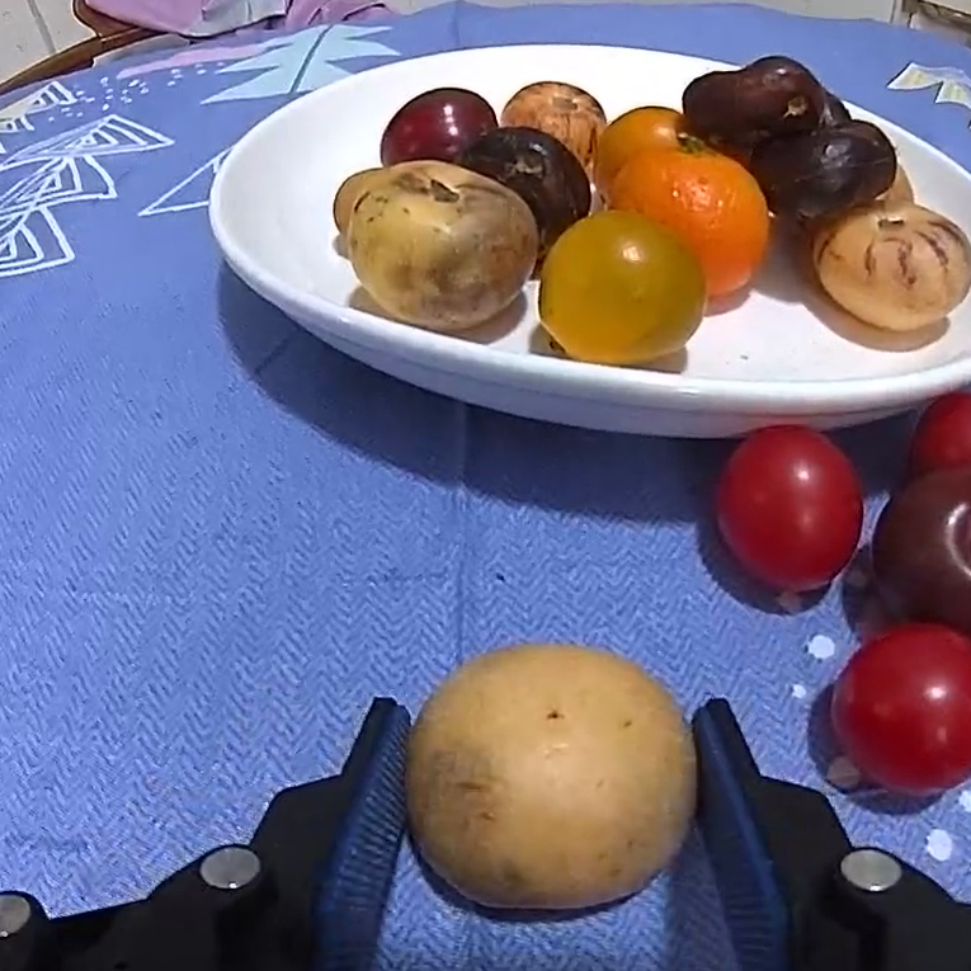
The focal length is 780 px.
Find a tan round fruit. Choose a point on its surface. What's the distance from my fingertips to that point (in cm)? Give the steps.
Where the fingertips would meet: pixel (546, 733), depth ≈ 13.1 cm
Tan round fruit: pixel (552, 774), depth ≈ 9.9 cm
Ahead = object depth − fingertip depth = 9.9 − 13.1 = -3.2 cm
Right of the fingertips ≈ 0.1 cm
Down from the fingertips ≈ -0.3 cm
Straight-line distance = √(ahead² + right² + down²) = √((-3.2)² + 0.1² + (-0.3)²) = 3.2 cm
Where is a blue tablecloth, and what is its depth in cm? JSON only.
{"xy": [78, 583], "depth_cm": 14.7}
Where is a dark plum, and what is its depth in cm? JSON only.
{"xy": [965, 551], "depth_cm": 12.8}
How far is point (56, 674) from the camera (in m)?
0.133
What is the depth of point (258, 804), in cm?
12.1
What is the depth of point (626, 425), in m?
0.155
